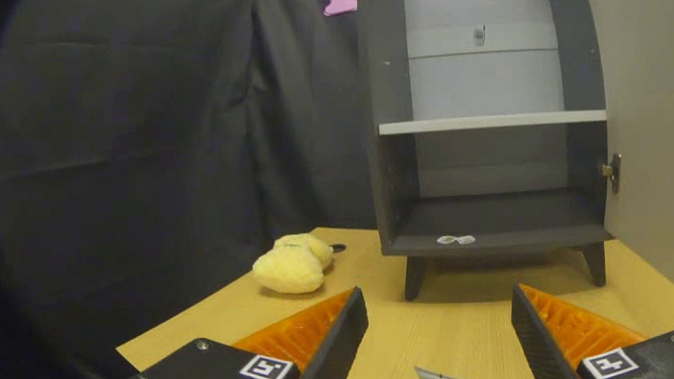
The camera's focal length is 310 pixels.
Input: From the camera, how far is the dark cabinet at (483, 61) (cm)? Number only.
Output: 56.3
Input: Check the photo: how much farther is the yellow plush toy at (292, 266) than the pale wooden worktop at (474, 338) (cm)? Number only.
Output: 18.2
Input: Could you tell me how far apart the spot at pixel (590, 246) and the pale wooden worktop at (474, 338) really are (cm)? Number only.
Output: 22.5
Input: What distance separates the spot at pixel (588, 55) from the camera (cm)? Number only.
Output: 34.3
